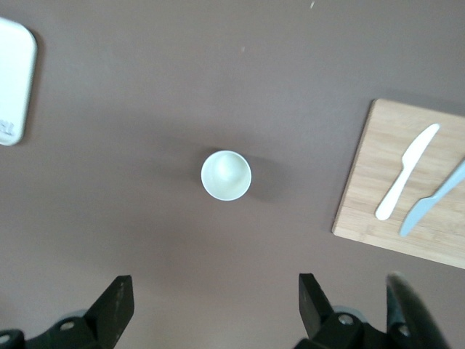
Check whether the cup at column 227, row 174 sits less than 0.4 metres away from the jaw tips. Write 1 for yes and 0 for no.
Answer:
1
